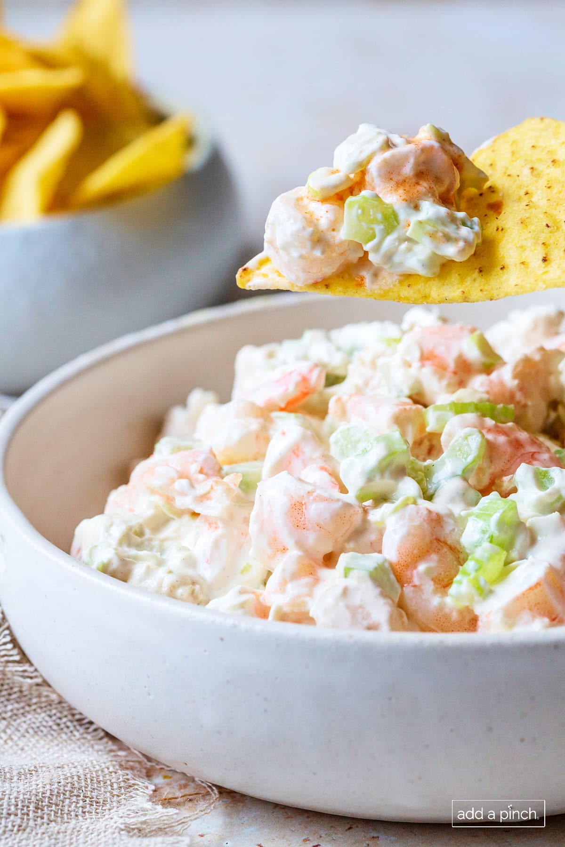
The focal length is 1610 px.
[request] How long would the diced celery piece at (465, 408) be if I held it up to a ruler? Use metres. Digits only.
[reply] 0.019
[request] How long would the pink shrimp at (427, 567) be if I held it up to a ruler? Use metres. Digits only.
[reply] 0.025
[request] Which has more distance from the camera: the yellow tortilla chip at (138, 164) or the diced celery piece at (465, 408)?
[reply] yellow tortilla chip
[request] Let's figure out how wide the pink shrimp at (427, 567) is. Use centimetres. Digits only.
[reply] 1.4
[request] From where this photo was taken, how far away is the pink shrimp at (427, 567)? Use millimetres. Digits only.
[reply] 307
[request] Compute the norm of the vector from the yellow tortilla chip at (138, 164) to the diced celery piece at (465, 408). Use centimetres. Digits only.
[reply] 21.1
